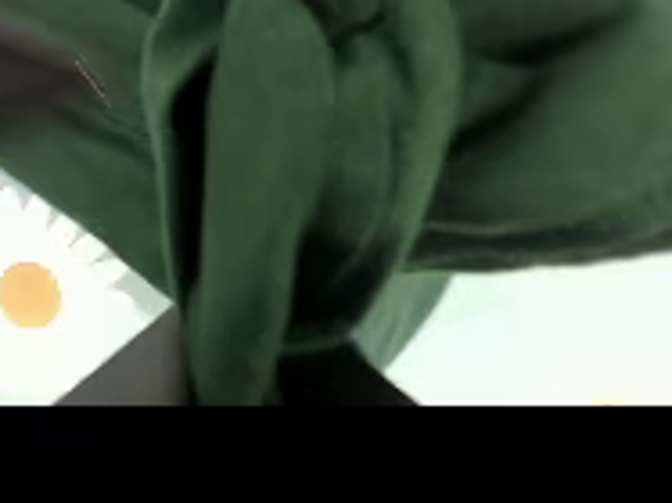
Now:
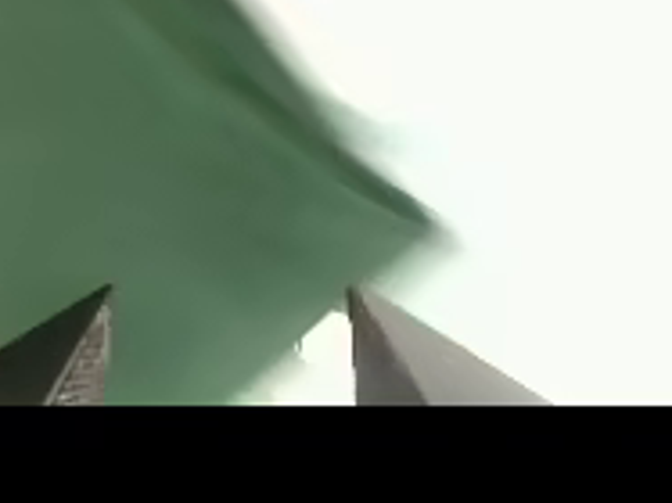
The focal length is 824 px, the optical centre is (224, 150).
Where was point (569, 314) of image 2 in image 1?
[552, 282]
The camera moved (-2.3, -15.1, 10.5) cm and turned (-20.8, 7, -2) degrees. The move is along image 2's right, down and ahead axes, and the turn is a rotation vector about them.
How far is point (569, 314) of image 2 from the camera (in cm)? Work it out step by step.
Match in image 1: (552, 282)
Lens distortion: small
Without the rotation = (552, 282) rotated by (20.8, -7, 2) degrees = (442, -11)
Parallax in y = -11 − 314 = -325 px
Pixels from centre = -11 − 150 = -161 px
Depth = (focal length × move down − pixels from centre × move ahead) / parallax = (824 × (-15.1) − (-161) × 10.5) / (-325) = (-12442.4 − (-1690.5)) / (-325) = -10751.9 / (-325) = 33.1 cm
